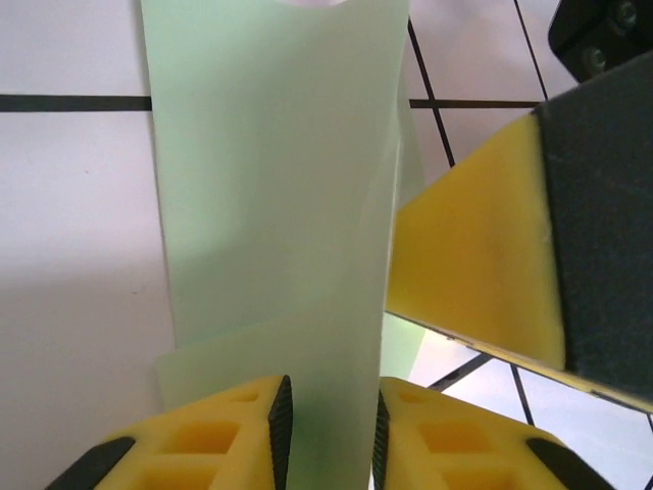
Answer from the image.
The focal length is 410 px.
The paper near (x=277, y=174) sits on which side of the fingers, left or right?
left

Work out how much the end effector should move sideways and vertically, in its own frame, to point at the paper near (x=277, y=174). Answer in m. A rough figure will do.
left 0.02 / up 0.04

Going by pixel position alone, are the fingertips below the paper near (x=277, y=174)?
yes

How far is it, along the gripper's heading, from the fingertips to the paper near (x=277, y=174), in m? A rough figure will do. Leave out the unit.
0.04

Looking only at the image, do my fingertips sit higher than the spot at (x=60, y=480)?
yes

